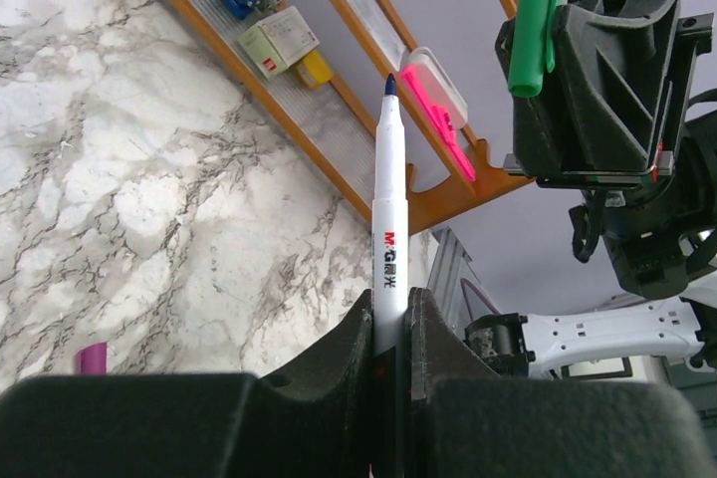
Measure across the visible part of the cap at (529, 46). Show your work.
Real size ≈ 1.3 cm
Opposite edges: (513, 44), (554, 50)
Size in pixels = √((554 - 513)² + (50 - 44)²) = 41 px
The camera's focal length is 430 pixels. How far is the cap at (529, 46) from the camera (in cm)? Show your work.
Depth = focal length · real size / size in pixels = 430 · 1.3 / 41 = 13.6 cm
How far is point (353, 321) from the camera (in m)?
0.109
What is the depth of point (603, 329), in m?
0.501
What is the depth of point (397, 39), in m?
0.507
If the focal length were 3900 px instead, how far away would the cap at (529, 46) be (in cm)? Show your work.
Depth = focal length · real size / size in pixels = 3900 · 1.3 / 41 = 123.7 cm
